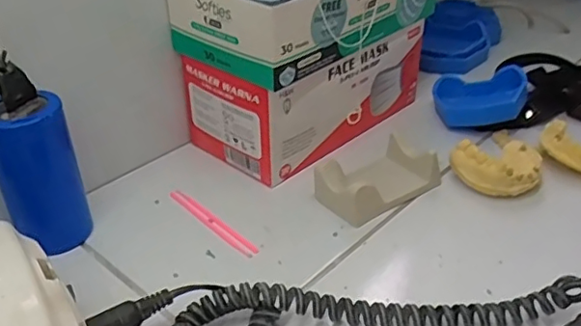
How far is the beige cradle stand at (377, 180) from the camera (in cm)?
43.8
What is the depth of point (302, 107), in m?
0.442
